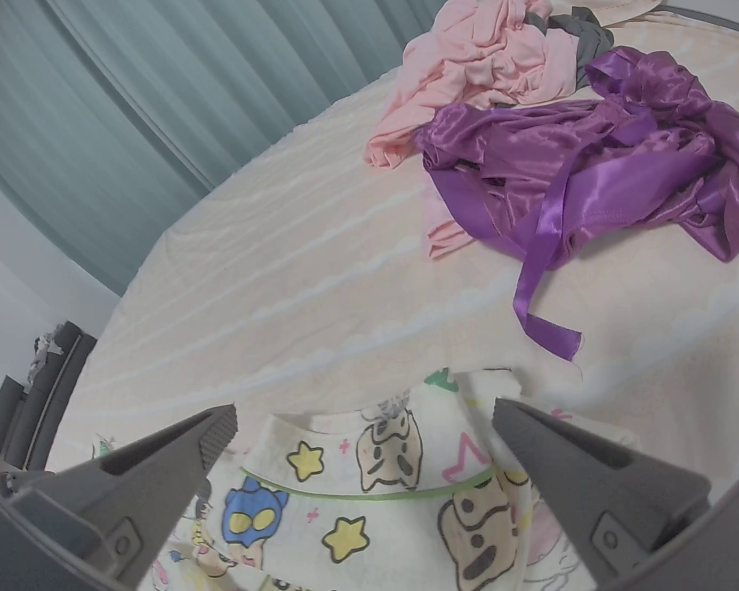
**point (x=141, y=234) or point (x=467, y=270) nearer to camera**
Point (x=467, y=270).

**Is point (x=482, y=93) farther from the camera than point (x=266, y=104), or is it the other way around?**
Point (x=266, y=104).

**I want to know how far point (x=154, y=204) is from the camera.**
1.357 m.

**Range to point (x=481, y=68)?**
0.246 m.

